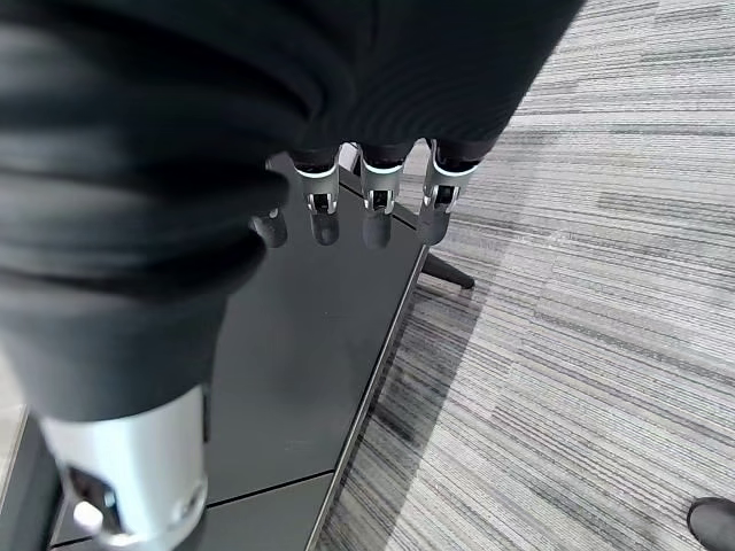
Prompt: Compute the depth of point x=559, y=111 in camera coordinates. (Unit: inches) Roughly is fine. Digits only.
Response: 26

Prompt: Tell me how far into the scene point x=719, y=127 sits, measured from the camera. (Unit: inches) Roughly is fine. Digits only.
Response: 20

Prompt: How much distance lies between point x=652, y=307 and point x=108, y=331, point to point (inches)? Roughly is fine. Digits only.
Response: 25

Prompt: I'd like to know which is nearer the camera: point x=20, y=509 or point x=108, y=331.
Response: point x=108, y=331

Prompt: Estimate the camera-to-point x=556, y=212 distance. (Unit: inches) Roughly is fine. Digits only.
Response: 25

